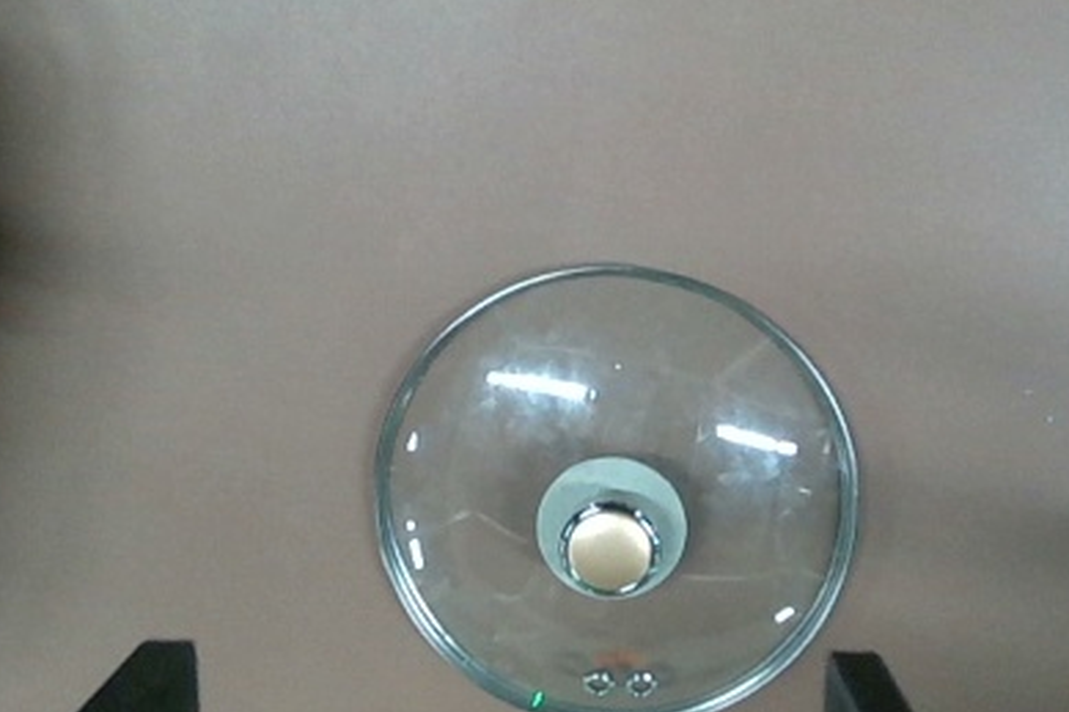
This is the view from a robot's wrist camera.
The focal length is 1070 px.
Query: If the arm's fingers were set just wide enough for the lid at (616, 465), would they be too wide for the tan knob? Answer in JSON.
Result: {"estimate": "yes"}
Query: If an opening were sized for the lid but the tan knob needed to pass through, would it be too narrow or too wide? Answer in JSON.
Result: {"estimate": "too wide"}
